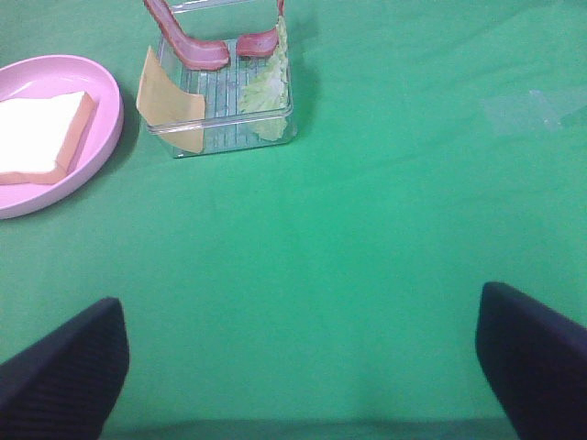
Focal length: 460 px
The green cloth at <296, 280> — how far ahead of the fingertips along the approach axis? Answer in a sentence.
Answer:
The fingertips would draw level with the green cloth at <296, 280> after a forward move of 210 millimeters.
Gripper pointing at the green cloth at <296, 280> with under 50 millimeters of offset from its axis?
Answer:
No.
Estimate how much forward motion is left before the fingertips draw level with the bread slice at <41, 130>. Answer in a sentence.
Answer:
Along the gripper's pointing direction, the bread slice at <41, 130> lies ahead of the fingertips by 350 millimeters.
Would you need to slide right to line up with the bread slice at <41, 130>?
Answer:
No.
